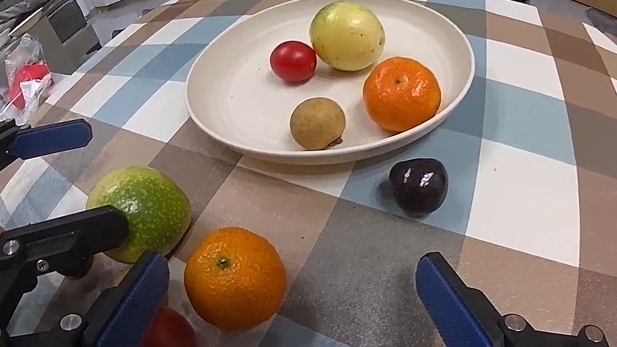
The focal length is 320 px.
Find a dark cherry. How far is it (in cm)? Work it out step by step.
Position in the image: (418, 185)
Endpoints: (413, 158), (427, 215)
Apparent span = √((427 - 413)² + (215 - 158)²) = 59 px
Real span ≈ 2.5 cm
Depth = focal length · real span / apparent span = 320 · 2.5 / 59 = 13.6 cm
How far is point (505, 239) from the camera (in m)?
0.121
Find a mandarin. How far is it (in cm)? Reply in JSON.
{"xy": [234, 278], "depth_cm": 10.6}
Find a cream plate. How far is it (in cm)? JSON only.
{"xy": [235, 106], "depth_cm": 21.7}
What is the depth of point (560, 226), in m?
0.114
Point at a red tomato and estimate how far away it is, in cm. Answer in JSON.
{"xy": [167, 340], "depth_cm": 10.1}
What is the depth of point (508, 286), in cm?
10.7
